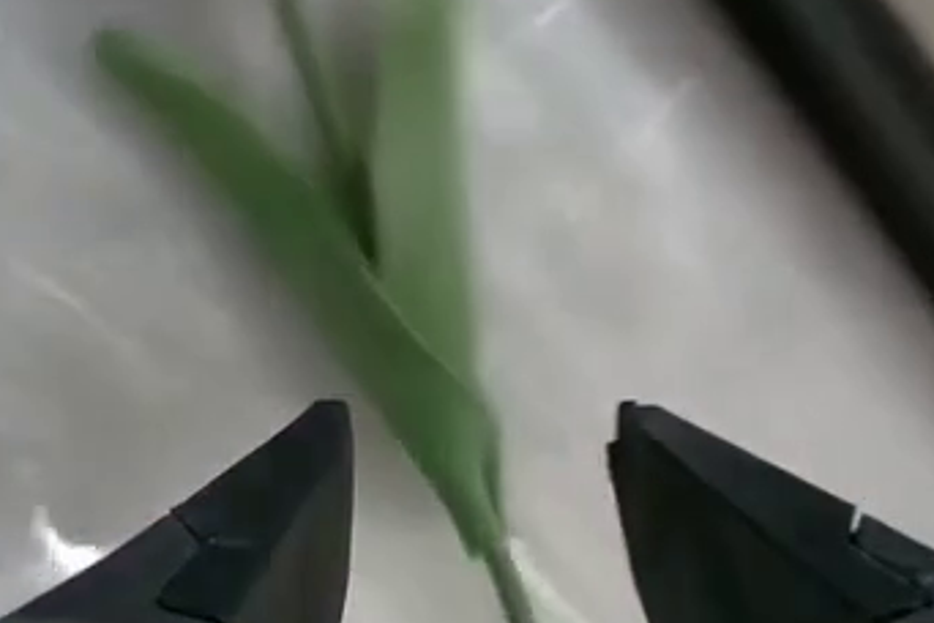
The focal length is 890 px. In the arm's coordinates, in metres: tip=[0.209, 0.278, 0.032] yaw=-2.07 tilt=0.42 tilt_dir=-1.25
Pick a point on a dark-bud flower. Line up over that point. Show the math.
Dark-bud flower: pixel (345, 219)
Where the gripper would land: (407, 390)
Error right in the picture ≈ -0.009 m
Error up in the picture ≈ 0.028 m
Picture right, in the arm's axes = (cos(yaw), sin(yaw)) = (cos(-2.07), sin(-2.07)) = (-0.479, -0.878)
Picture up, in the arm's axes = (-sin(yaw), cos(yaw)) = (0.878, -0.479)
Move = error right × picture right + error up × picture up = -0.009 × (-0.479, -0.878) + 0.028 × (0.878, -0.479) = (0.029, -0.006) m
New position = tip + move = (0.209, 0.278) + (0.029, -0.006) = (0.238, 0.272) m
Distance to move = √(0.029² + (-0.006)²) = 0.030 m
Lined up to begin with (within 0.02 m)? 0.030 ≥ 0.02, so no
